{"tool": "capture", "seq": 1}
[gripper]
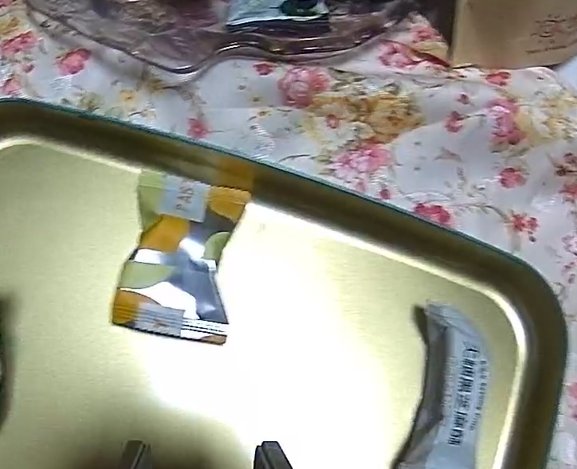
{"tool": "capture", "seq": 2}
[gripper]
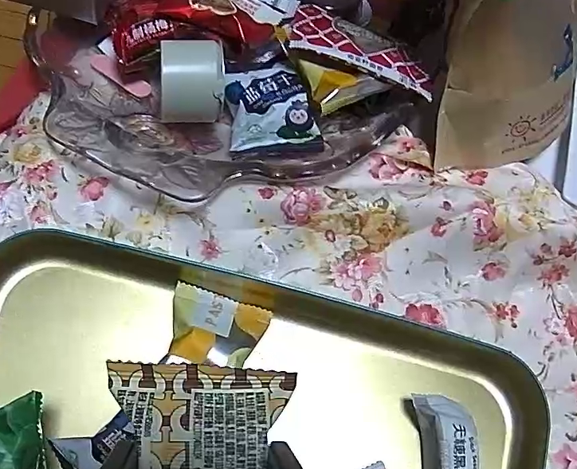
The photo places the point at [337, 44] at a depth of 32.2 centimeters.
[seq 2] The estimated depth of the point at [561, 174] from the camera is 36.5 centimeters.
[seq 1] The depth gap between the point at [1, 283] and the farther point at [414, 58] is 6.0 centimeters.
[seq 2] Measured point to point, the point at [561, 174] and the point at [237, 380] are 30.4 centimeters apart.
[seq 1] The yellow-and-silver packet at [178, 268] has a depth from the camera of 24.4 centimeters.
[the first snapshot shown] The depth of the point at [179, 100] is 27.5 centimeters.
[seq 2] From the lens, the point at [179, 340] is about 27.8 centimeters away.
